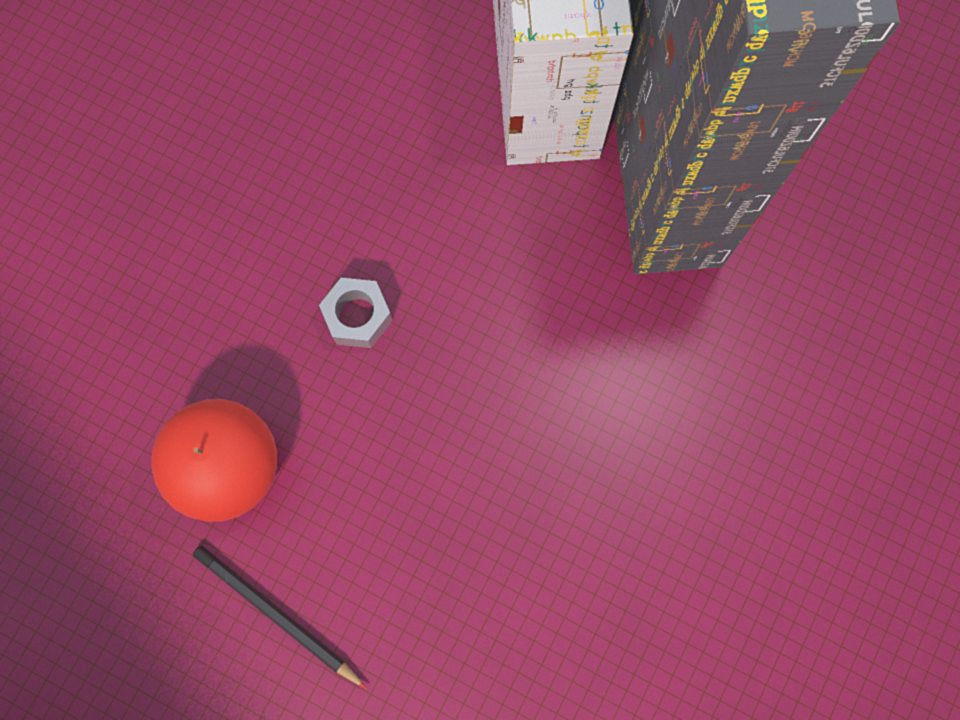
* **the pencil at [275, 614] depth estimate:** 63.0 cm
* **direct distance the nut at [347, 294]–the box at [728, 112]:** 29.0 cm
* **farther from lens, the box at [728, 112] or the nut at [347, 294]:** the nut
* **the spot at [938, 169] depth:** 70.2 cm
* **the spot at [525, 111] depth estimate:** 62.6 cm
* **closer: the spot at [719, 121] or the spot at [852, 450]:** the spot at [719, 121]
